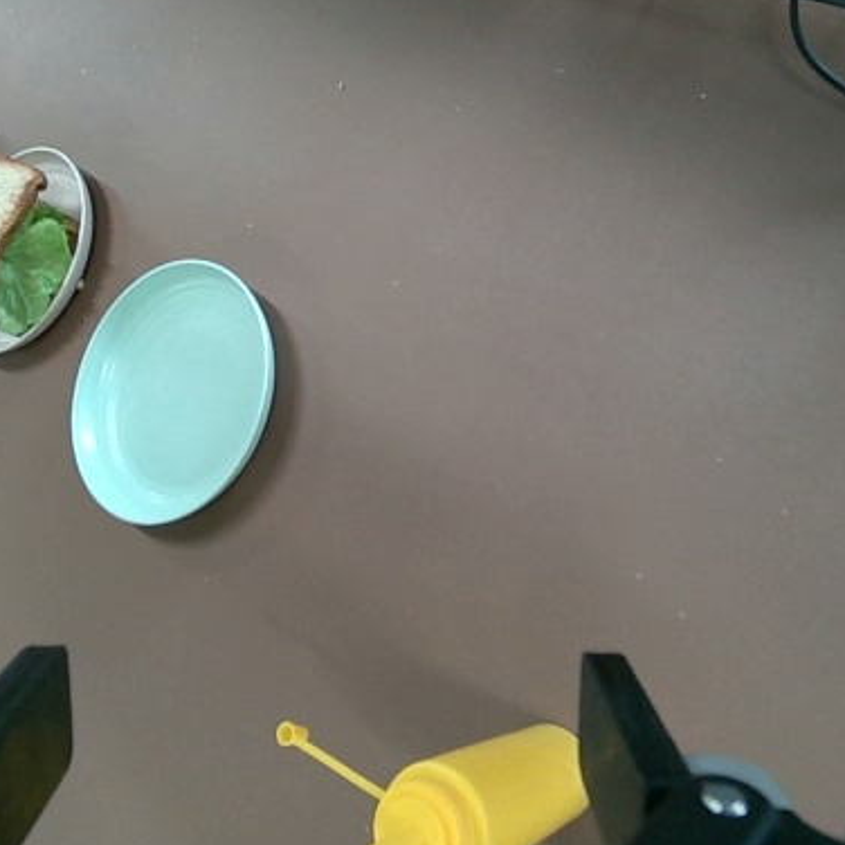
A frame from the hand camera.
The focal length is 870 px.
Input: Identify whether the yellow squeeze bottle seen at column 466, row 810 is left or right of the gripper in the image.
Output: right
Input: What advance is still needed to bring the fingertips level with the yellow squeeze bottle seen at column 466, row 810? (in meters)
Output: 0.156 m
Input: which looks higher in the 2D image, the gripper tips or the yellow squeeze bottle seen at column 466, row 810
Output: the gripper tips
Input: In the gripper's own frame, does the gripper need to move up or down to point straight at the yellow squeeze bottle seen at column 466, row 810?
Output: down
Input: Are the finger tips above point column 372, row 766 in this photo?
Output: yes
